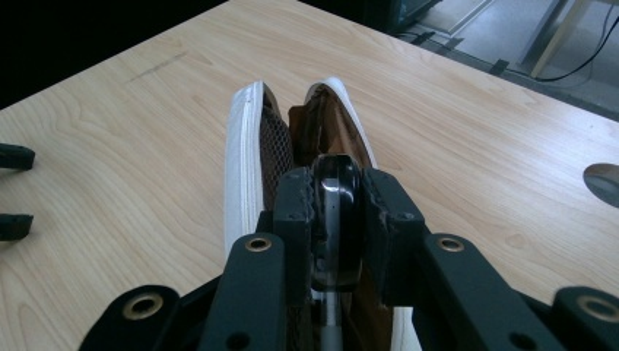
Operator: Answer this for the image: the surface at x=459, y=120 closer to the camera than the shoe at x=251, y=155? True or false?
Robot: false
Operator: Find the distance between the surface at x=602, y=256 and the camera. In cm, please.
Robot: 23.0 centimetres
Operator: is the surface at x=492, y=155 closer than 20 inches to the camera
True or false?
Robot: true
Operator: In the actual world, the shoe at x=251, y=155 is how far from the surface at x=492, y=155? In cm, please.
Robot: 24.0 centimetres
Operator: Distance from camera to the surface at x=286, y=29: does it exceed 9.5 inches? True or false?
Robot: true
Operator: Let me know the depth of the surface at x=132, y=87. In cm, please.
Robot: 38.6 centimetres
